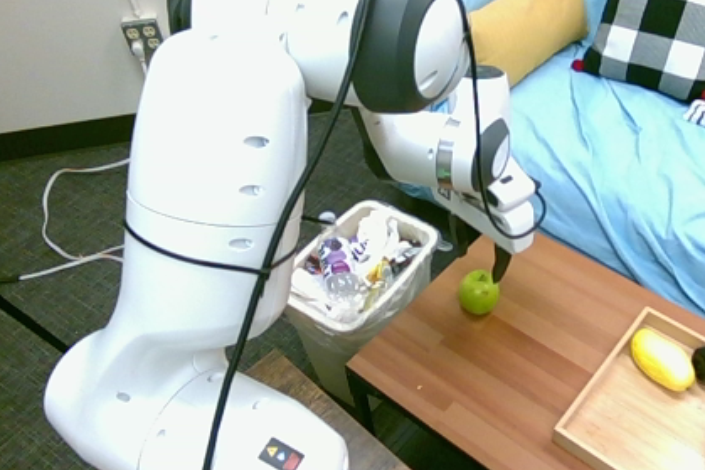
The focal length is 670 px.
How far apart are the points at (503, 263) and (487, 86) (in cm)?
29.9
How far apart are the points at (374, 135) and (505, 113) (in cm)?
19.5
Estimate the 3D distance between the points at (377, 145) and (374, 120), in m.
0.066
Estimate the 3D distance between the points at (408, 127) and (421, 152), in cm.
3.8
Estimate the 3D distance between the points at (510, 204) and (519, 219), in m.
0.030
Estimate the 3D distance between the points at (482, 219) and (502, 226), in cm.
4.7
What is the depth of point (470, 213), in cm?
102.1
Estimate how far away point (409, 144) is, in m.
0.836
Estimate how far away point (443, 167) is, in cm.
83.1
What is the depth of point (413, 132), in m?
0.838
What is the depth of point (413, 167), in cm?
84.5
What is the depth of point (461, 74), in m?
0.633
